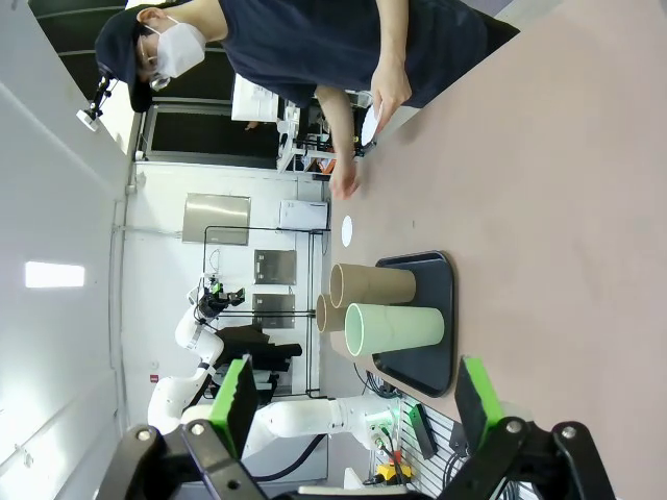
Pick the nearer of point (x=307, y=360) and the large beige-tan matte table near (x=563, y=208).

Closer: the large beige-tan matte table near (x=563, y=208)

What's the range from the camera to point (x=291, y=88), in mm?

Roughly 888 millimeters from the viewpoint.

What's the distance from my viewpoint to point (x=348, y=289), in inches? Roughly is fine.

Maybe 27 inches.

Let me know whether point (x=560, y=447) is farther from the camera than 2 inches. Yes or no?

yes

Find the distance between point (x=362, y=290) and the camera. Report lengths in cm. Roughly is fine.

Depth: 69 centimeters.

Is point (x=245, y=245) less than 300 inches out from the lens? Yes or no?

yes

